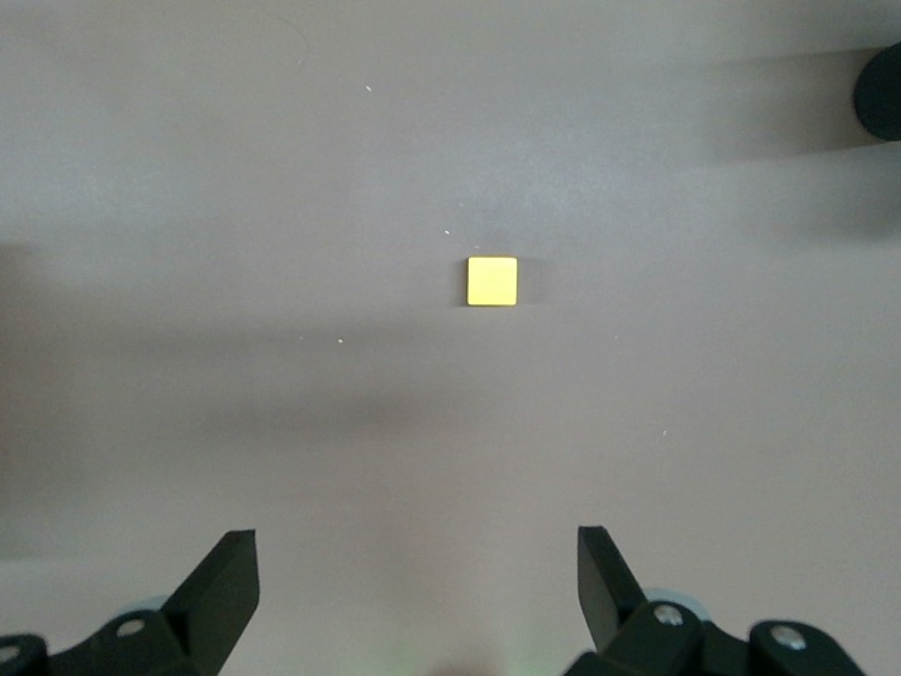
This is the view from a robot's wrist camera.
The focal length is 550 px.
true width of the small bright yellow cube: 5.1 centimetres.
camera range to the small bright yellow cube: 56.1 centimetres.
